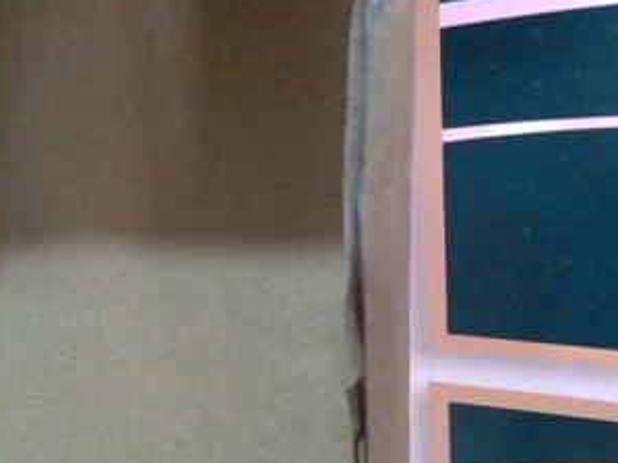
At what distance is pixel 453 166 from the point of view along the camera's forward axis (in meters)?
0.386

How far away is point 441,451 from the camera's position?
1.498ft

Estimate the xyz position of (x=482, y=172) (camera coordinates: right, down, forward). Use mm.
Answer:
(82, -28, 382)

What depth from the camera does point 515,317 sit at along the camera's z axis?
40.7 cm

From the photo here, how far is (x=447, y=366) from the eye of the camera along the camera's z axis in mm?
432

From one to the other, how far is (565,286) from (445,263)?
0.060 m

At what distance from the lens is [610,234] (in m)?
0.372

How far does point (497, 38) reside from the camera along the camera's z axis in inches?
14.00

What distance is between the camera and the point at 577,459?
0.428 meters

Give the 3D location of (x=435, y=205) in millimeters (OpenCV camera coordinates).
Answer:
(62, -13, 398)

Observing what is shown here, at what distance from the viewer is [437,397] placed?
44.2cm

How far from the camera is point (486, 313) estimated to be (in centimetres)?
41.1

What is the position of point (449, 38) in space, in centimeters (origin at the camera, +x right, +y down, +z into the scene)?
(6.3, -8.6, 36.3)
